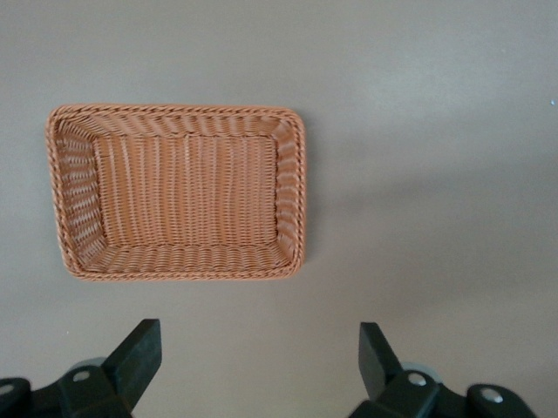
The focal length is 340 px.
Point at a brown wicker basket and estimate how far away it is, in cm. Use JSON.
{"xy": [171, 192], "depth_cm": 52.3}
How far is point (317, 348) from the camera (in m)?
0.600
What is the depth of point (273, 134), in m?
0.508
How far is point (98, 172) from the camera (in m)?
0.509
